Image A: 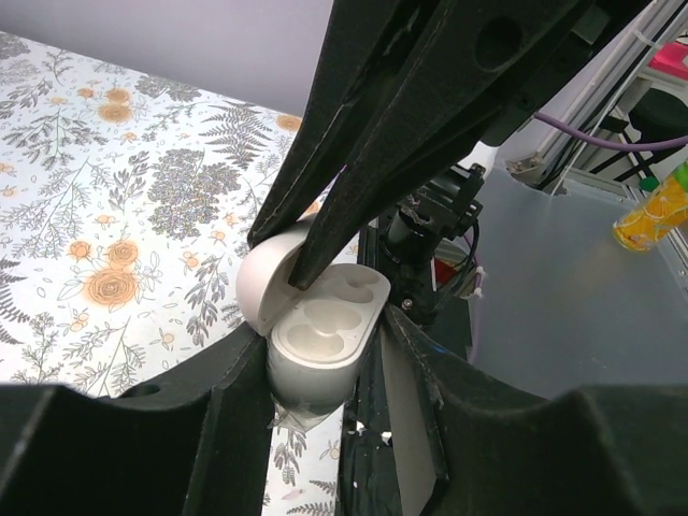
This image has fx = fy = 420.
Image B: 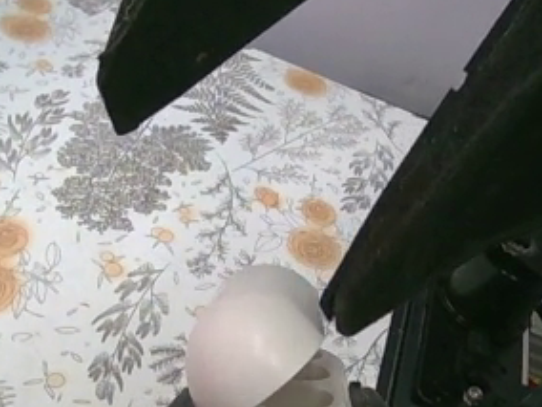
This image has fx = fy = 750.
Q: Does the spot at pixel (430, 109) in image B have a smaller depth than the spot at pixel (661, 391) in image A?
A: No
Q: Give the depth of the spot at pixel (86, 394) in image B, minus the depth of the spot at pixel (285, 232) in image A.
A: 26.9 cm
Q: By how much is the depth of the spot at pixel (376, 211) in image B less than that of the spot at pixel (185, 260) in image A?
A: 32.7 cm
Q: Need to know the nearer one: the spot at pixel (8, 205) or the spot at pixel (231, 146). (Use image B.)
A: The spot at pixel (8, 205)
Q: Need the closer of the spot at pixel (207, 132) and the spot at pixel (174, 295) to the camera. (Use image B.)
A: The spot at pixel (174, 295)
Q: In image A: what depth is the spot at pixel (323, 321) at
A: About 11.7 cm
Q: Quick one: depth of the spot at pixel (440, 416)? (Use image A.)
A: About 6.3 cm
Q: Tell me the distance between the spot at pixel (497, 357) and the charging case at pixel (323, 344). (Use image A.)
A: About 40.9 cm
